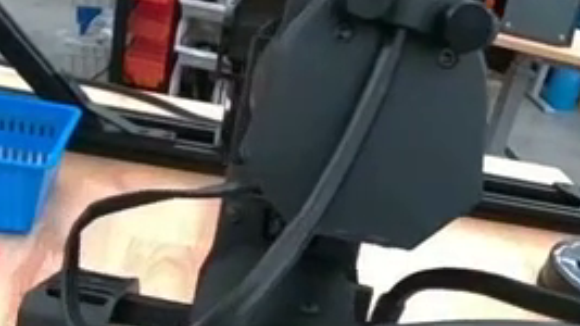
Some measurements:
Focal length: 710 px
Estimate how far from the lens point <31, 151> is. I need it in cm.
about 54.8 cm
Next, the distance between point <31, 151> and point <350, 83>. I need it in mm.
about 427 mm
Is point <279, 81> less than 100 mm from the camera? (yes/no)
no
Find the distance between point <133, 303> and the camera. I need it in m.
about 0.276 m
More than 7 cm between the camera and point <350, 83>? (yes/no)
yes
